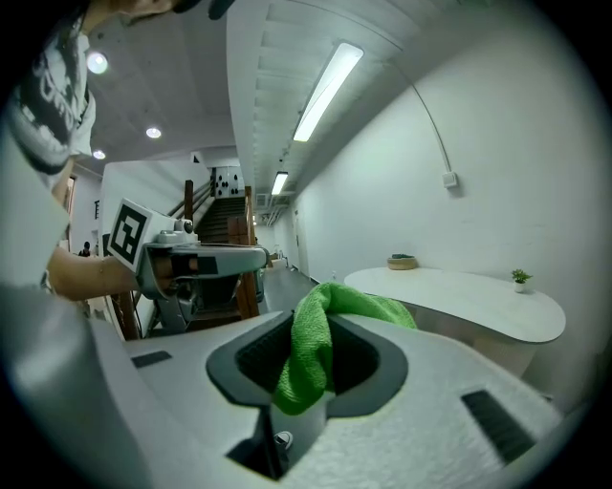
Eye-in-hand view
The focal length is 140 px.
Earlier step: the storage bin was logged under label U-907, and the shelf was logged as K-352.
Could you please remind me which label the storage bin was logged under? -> The storage bin was logged under label U-907.
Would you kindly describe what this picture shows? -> A fisheye view from a gripper shows a green cloth in front, a white curved table with a small plant and a round basket by a white wall, a staircase, and a person with another device on the left.
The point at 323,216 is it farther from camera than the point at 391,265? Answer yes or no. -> Yes
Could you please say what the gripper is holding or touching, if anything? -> A green cloth.
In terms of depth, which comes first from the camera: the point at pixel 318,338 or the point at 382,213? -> The point at pixel 318,338
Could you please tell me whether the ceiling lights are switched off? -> No, they are on.
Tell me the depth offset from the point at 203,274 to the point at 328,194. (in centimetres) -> 216 centimeters
